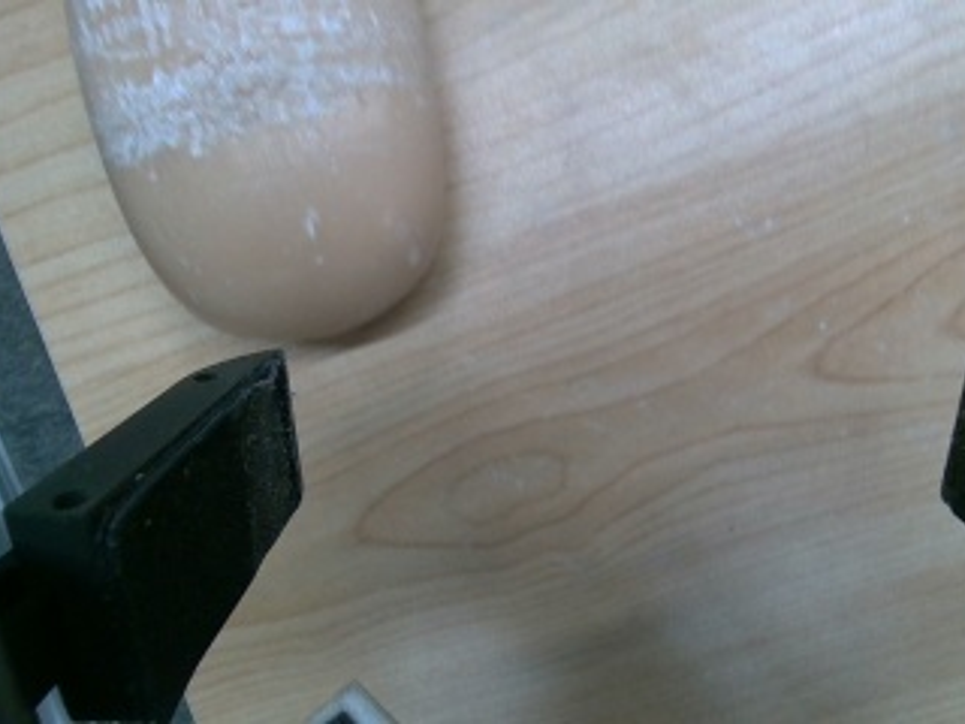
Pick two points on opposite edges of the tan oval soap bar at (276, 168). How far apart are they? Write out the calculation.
True size ≈ 5.3 cm
Edges: (110, 168), (444, 168)
Apparent size = 444 - 110 = 334 px
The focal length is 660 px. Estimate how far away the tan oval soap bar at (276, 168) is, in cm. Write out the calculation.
Distance from the camera = focal length · true size / apparent size = 660 · 5.3 / 334 = 10.5 cm
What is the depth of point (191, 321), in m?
0.130
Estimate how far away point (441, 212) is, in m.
0.114
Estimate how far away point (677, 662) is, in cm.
13.6
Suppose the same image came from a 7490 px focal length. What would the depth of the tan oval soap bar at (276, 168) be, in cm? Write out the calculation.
Distance from the camera = focal length · true size / apparent size = 7490 · 5.3 / 334 = 118.9 cm
